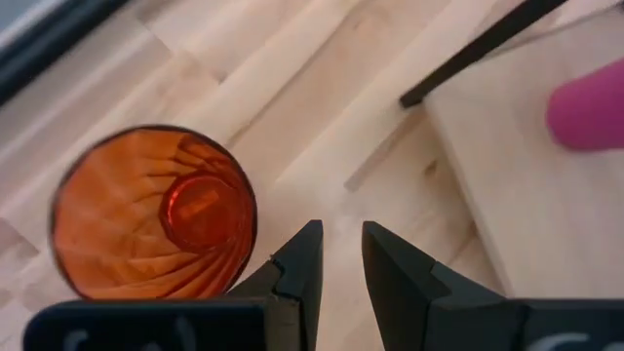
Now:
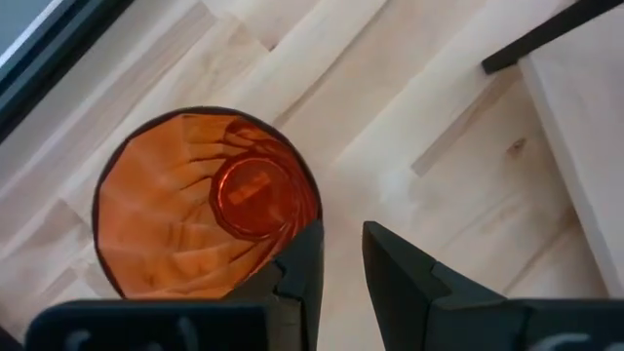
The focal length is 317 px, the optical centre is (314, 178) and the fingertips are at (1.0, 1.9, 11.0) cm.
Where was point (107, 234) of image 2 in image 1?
[63, 237]
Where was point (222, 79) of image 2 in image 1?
[174, 107]
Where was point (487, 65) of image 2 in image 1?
[403, 100]
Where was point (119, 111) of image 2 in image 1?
[72, 132]
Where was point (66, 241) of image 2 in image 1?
[3, 261]
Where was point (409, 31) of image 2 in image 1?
[341, 70]
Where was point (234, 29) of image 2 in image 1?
[188, 63]
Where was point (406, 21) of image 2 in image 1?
[339, 61]
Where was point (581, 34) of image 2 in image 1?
[469, 81]
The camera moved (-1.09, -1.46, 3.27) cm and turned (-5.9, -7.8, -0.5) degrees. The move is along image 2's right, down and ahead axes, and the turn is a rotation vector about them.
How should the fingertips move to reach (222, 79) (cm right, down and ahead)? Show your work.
In image 1: (174, 107)
Lens distortion: small
Corrected for the turn = (174, 107) rotated by (5.9, 7.8, 0.5) degrees = (221, 75)
Parallax in y = 75 − 79 = -4 px, too small to triangulate
Depth ≈ 26.0 cm
Right of the camera = (x − centre x) × depth ÷ focal length = (222 − 314) × 26.0 ÷ 317 = -7.5 cm
Down from the camera = (y − centre y) × depth ÷ focal length = (79 − 178) × 26.0 ÷ 317 = -8.1 cm
From the fingertips = (right, down, depth) − fingertips = (-7.5, -8.1, 26.0) − (1.0, 1.9, 11.0) = (-8.5, -10.0, 15.0) cm
If I closed now, would that point be between the fingertips? no
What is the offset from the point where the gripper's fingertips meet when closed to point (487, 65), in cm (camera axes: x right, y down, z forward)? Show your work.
In image 1: (403, 100)
Lens distortion: small
Corrected for the turn = (403, 100) rotated by (5.9, 7.8, 0.5) degrees = (456, 60)
Parallax in x = 456 − 487 = -31 px
Pixels from centre = 456 − 314 = 142 px
Depth = (focal length × move right − pixels from centre × move ahead) ÷ parallax = (317 × (-1.09) − 142 × 3.27) ÷ (-31) = (-345.53 − 464.34) ÷ (-31) = -809.87 ÷ (-31) = 26.1 cm
Right of the camera ≈ 14.4 cm
Down from the camera ≈ -9.4 cm
From the fingertips = (right, down, depth) − fingertips = (14.4, -9.4, 26.1) − (1.0, 1.9, 11.0) = (13.4, -11.3, 15.1) cm
If I closed now, would that point be between the fingertips? no
